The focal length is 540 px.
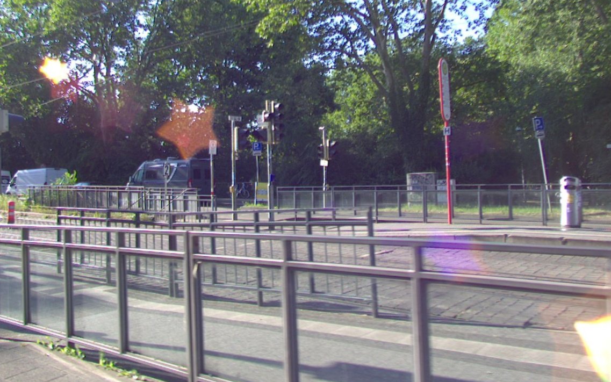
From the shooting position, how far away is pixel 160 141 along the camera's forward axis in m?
39.8

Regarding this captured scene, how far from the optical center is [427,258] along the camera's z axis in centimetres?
1021

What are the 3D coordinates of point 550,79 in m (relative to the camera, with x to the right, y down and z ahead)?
(18.46, -8.31, 42.69)

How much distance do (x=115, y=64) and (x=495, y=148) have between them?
35.3 metres

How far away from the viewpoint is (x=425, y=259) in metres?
10.1

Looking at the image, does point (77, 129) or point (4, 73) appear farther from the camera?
point (77, 129)

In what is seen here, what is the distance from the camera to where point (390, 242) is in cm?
1210

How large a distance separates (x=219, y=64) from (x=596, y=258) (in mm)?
39501

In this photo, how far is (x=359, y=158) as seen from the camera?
103 ft

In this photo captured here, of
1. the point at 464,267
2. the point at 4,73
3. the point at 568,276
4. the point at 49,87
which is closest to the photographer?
the point at 568,276

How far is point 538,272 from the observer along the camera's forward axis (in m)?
8.69

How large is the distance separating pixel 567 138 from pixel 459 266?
36713 mm

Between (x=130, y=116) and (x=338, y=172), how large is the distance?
21.0 metres

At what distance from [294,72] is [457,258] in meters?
21.5

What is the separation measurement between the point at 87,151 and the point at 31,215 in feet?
80.3

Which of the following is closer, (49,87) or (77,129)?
(49,87)

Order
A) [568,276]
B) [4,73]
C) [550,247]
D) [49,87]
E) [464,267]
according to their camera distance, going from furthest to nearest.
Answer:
[49,87]
[4,73]
[550,247]
[464,267]
[568,276]

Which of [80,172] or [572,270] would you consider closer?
[572,270]

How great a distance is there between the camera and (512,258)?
10182mm

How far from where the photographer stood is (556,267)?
9289mm

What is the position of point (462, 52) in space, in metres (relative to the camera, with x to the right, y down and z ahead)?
(10.12, -8.75, 35.83)

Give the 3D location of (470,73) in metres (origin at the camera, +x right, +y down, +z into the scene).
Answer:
(10.53, -7.39, 35.64)

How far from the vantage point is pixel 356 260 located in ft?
33.6
